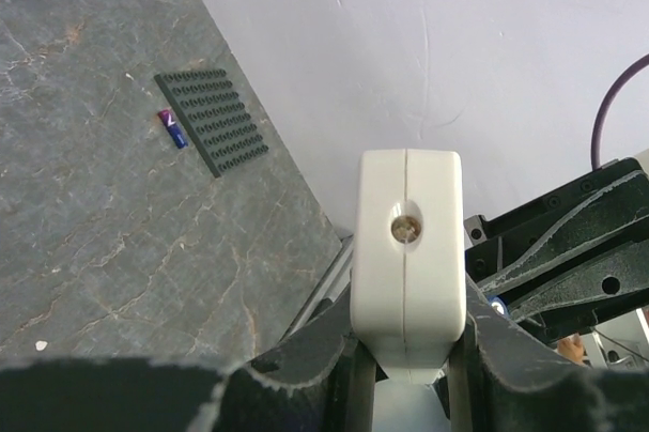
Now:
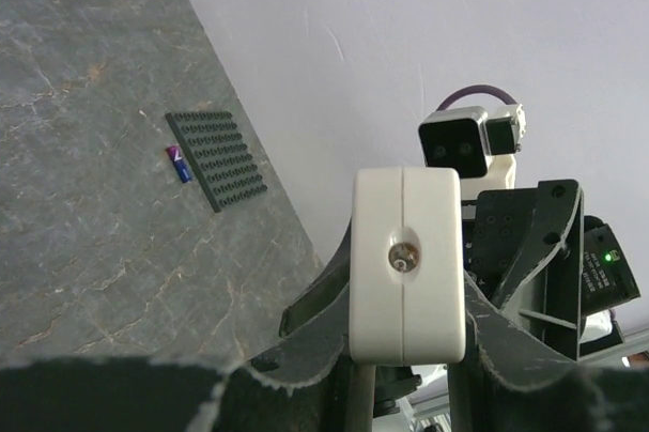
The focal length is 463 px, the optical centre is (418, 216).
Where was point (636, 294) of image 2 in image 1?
moved
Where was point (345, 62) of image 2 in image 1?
[343, 9]
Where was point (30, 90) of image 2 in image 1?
[3, 58]
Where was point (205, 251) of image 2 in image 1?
[207, 219]
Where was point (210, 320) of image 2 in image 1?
[216, 288]
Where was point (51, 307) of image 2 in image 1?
[50, 288]
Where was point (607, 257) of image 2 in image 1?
moved
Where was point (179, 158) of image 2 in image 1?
[172, 123]
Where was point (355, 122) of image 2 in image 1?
[356, 74]
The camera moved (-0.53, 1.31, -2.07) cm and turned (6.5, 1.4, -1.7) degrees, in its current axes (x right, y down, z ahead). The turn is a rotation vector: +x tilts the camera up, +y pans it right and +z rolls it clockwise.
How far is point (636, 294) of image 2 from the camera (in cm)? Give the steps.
In image 1: it moved, so can't triangulate
Estimated depth ≈ 30.0 cm
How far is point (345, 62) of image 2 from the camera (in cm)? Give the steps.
In image 1: (343, 9)
Lens distortion: small
Corrected for the turn = (343, 9) rotated by (-6.5, -1.4, 1.7) degrees = (340, 66)
Disparity in x = 340 - 345 = -5 px, too small to triangulate
Estimated depth ≈ 74.5 cm
